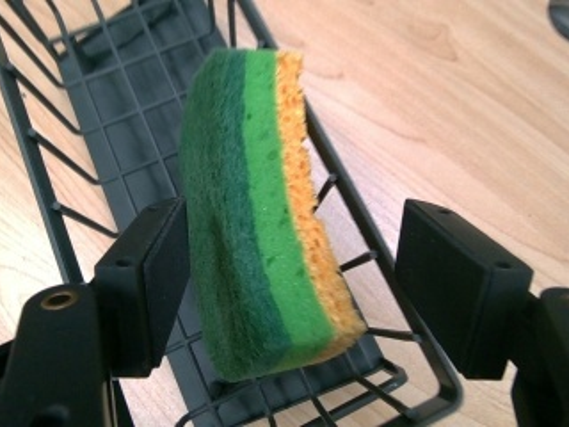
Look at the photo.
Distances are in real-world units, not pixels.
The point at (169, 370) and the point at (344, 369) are 9.0 cm apart.
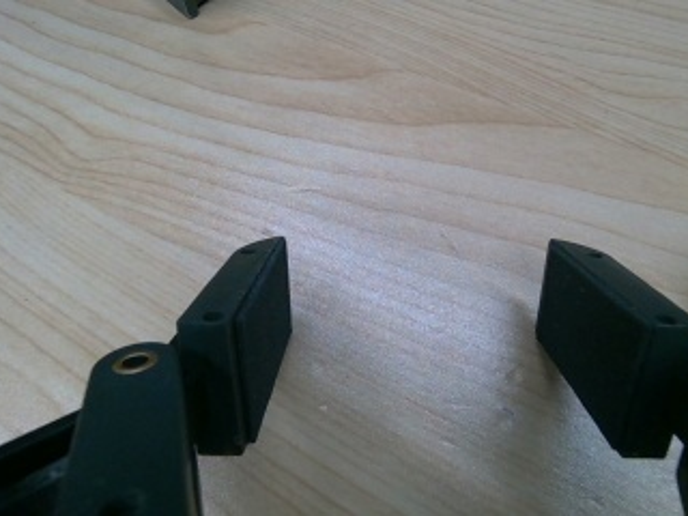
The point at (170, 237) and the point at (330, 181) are 4.4 cm apart.
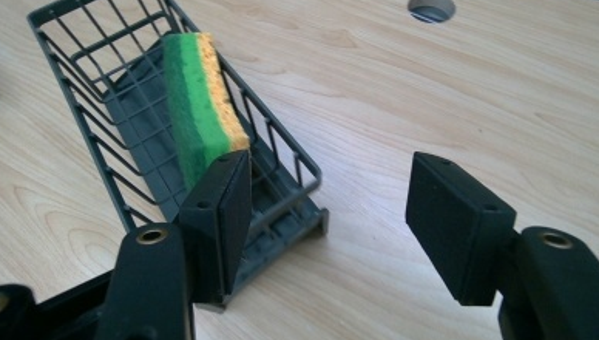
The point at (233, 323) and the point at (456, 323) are 14.8 cm apart.
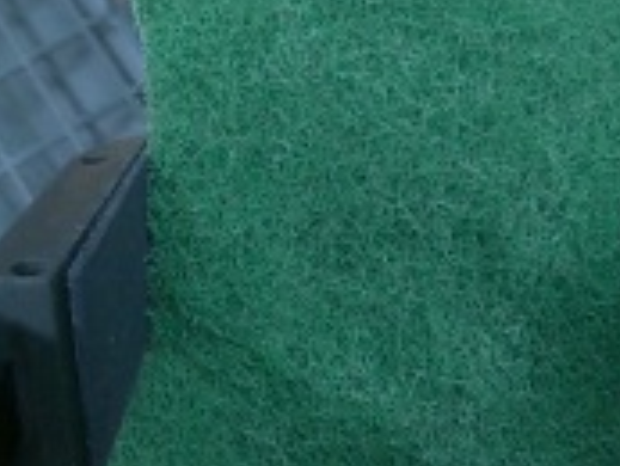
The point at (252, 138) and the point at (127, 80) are 17.3 cm apart.
